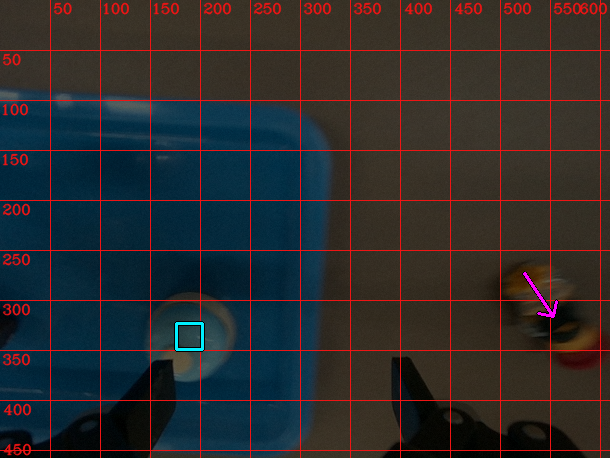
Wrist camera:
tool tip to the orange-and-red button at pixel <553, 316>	20.3 cm
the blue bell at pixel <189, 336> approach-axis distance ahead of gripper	8.9 cm
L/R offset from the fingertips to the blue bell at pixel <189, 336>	left: 7.0 cm
